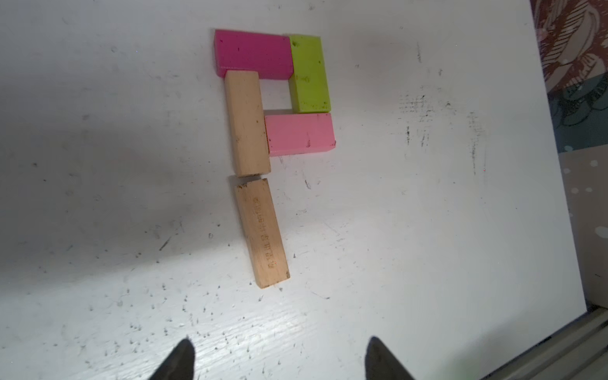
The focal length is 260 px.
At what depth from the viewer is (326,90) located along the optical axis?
0.231 metres

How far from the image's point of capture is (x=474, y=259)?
311 millimetres

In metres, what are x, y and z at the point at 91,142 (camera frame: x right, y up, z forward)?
(-0.144, 0.030, 0.165)

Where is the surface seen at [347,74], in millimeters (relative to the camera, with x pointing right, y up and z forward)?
(40, 102, 261)

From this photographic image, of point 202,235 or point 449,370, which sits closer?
point 202,235

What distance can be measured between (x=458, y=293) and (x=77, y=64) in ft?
1.279

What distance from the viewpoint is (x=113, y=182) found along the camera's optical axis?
168 millimetres

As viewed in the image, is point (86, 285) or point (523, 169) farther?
point (523, 169)

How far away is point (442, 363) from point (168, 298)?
0.275 m

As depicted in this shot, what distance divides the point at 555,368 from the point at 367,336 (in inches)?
11.28

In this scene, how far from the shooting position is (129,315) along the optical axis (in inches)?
6.45

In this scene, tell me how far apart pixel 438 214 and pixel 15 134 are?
1.176ft

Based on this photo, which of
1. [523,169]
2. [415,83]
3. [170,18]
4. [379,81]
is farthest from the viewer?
[523,169]

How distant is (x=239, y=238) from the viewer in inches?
7.95

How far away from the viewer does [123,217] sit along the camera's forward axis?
16.8 centimetres

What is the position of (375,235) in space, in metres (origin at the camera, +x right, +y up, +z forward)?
(0.066, -0.041, 0.257)

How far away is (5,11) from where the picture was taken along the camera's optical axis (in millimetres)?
152

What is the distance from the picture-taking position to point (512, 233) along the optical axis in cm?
34.2

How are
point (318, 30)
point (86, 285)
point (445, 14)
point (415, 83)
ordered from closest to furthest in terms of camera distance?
1. point (86, 285)
2. point (318, 30)
3. point (415, 83)
4. point (445, 14)

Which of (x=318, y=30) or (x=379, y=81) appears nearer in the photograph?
(x=318, y=30)

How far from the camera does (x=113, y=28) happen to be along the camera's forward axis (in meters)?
0.178

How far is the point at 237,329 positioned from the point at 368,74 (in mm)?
248

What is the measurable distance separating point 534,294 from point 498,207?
115 millimetres
